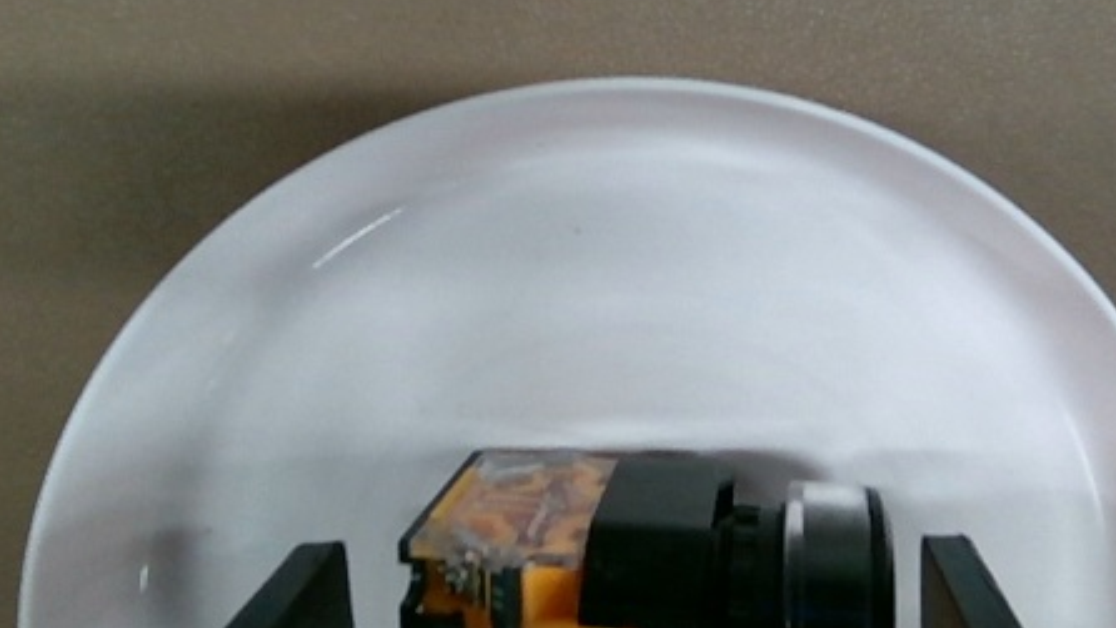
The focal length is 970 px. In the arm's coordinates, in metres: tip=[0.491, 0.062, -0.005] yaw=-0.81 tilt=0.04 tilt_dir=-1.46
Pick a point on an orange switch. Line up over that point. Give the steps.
Orange switch: at (619, 586)
Going straight down, the gripper lands at: (634, 556)
Gap right in the image ≈ 0.000 m
Gap up in the image ≈ 0.014 m (measured in the arm's xy plane; from this camera angle, the point appears below the landing spot)
Image right, in the arm's axes = (cos(yaw), sin(yaw)) = (cos(-0.81), sin(-0.81)) = (0.689, -0.724)
Image up, in the arm's axes = (-sin(yaw), cos(yaw)) = (0.724, 0.689)
Move = gap right × image right + gap up × image up = 0.000 × (0.689, -0.724) + 0.014 × (0.724, 0.689) = (0.010, 0.010) m
New position = tip + move = (0.491, 0.062) + (0.010, 0.010) = (0.501, 0.072) m
Length of the move = √(0.010² + 0.010²) = 0.014 m
Already lined up (within 0.02 m)? 0.014 < 0.02, so yes
